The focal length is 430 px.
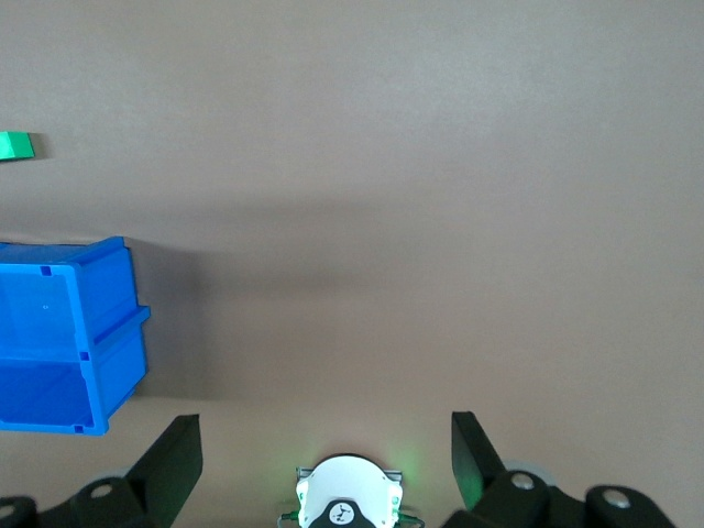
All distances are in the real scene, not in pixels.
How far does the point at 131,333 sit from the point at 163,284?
0.091m

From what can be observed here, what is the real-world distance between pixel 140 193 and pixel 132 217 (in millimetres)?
41

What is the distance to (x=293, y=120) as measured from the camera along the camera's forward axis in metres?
0.581

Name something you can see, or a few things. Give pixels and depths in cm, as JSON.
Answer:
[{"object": "green cube", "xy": [17, 144], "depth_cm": 59.3}]

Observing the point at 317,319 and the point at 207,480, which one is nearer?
the point at 317,319

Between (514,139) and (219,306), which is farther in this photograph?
(219,306)

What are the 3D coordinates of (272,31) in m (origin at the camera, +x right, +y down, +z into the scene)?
(-0.107, -0.304, 0.548)

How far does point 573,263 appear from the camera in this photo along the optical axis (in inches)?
24.04

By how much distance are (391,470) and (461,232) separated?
443mm

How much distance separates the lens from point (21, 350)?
73.2 cm

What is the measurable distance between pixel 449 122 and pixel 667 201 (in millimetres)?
317

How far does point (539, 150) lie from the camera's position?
566 mm

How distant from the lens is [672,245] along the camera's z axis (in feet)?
1.939

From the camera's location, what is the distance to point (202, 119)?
0.590 metres

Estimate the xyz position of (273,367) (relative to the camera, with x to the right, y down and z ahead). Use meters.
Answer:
(-0.135, 0.170, 0.707)

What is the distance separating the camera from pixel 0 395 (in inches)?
25.67

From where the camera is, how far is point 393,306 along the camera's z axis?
0.654m

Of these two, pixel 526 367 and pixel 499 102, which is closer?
pixel 499 102
